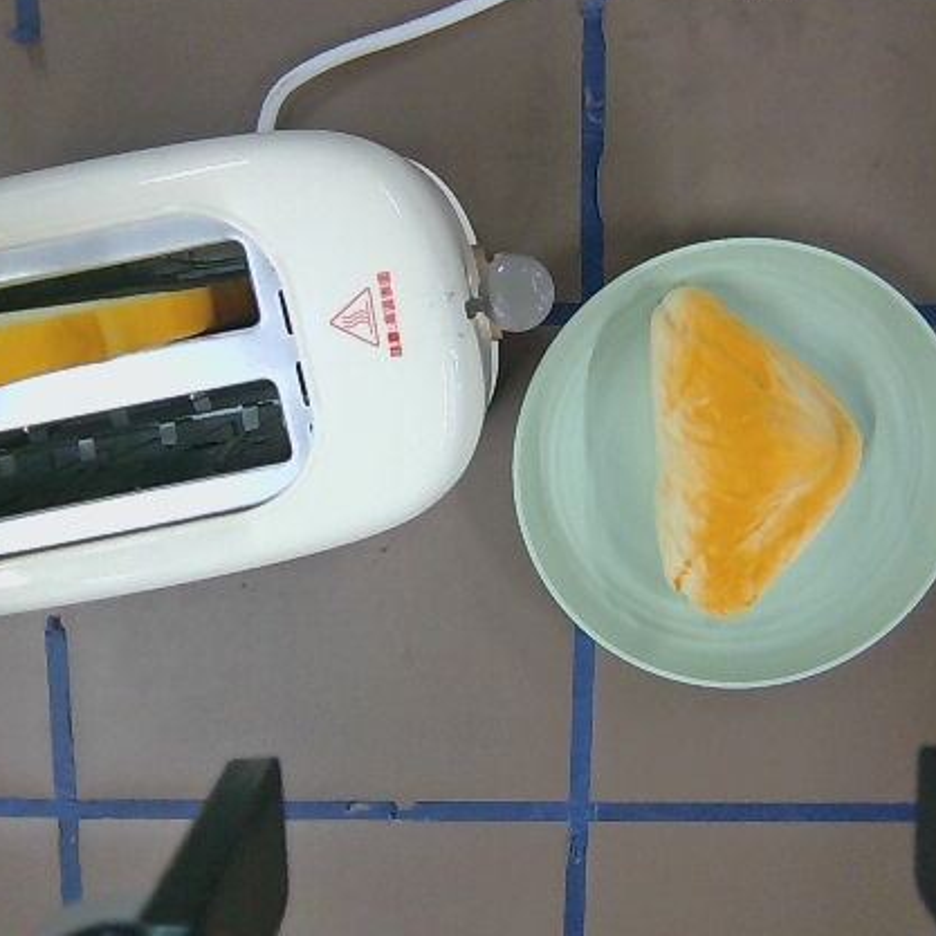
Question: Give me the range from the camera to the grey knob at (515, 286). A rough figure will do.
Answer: Measured from the camera, the grey knob at (515, 286) is 32 cm away.

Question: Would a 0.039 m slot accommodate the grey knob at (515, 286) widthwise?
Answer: yes

